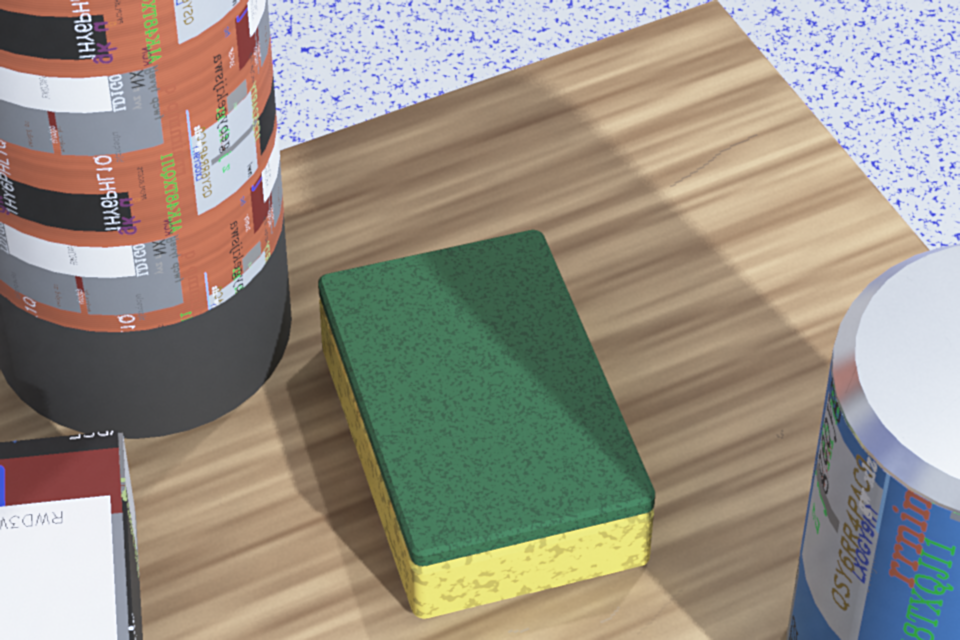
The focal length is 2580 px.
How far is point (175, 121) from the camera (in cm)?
56.0
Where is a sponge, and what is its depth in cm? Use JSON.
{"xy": [484, 423], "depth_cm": 60.2}
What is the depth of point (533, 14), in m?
2.151
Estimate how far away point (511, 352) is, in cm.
61.7
